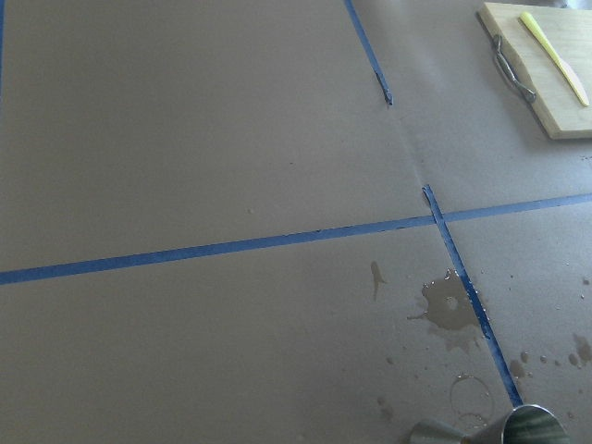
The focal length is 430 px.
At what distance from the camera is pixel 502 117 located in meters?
0.55

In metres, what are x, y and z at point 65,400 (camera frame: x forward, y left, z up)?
(0.296, 0.160, -0.122)

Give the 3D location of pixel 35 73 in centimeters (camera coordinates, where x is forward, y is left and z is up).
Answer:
(40.6, 24.7, 14.3)

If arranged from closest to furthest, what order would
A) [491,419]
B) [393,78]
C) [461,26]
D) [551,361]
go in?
[491,419], [551,361], [393,78], [461,26]

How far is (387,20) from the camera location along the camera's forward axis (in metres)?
0.58

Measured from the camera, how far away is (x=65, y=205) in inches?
14.04

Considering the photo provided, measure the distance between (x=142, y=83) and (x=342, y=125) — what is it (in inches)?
8.32

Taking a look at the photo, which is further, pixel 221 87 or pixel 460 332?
pixel 221 87

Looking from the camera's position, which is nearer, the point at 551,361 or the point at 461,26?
the point at 551,361

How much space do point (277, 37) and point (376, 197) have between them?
230mm

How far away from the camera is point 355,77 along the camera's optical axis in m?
0.51

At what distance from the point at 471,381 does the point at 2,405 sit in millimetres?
361

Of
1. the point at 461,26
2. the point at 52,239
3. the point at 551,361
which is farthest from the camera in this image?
the point at 461,26

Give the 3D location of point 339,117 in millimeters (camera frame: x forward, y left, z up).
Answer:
(476, -47, 118)

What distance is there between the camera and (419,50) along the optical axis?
564 mm

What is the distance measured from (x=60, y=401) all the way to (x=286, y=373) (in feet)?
0.53

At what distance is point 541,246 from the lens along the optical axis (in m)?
0.47

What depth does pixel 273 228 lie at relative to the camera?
395mm

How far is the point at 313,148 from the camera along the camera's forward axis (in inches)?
17.63

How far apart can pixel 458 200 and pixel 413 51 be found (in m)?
0.22

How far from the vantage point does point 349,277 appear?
39.2 centimetres

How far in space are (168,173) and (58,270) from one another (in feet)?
0.40

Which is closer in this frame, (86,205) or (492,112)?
(86,205)
